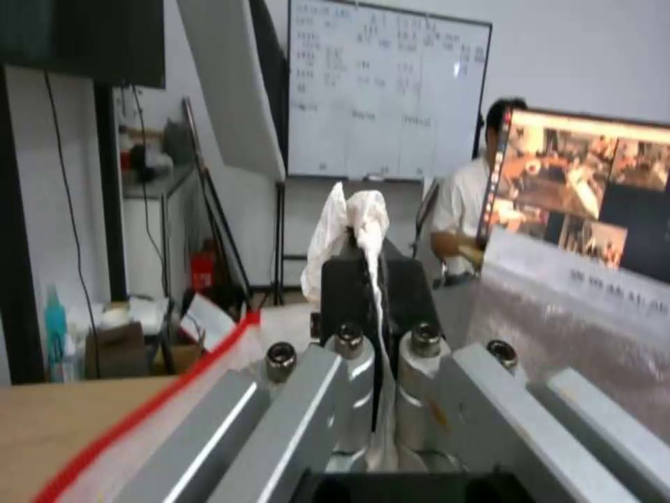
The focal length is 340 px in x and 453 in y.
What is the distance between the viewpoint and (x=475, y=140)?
9.832ft

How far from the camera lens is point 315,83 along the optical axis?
2525 mm

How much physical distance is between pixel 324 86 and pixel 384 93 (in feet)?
1.598

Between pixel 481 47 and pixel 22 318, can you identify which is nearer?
pixel 22 318

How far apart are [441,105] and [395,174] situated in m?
0.579

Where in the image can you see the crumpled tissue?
[349,223]

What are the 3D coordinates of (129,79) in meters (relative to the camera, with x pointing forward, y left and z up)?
(1.018, 0.628, 0.388)

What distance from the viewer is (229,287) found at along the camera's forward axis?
2.588 metres

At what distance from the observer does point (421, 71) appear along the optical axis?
2713 mm

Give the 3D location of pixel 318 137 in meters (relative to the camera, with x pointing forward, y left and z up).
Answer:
(2.629, 0.142, 0.652)

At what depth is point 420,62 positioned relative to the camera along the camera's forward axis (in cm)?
269.1

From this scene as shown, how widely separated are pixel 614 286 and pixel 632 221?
1.061 m

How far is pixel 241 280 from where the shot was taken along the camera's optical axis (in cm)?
286.0

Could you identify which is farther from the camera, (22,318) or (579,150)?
(579,150)

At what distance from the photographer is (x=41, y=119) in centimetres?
86.0

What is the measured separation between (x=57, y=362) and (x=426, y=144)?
8.781 feet

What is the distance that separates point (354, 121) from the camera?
8.788ft

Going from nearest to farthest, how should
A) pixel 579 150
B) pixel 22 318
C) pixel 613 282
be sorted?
pixel 613 282, pixel 22 318, pixel 579 150
